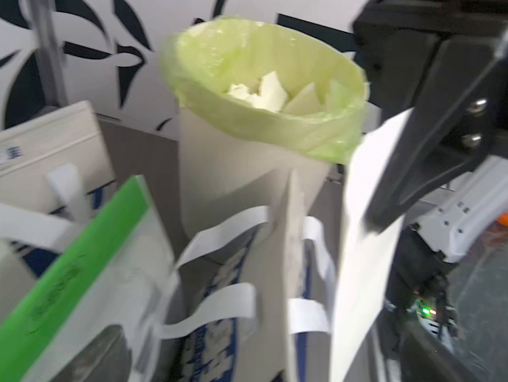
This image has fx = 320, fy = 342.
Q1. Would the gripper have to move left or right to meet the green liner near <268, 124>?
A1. Right.

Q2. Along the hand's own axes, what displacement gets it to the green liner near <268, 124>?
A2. Right: 0.012 m, then down: 0.037 m, then forward: 0.261 m.

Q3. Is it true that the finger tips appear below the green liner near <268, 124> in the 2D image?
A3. Yes.

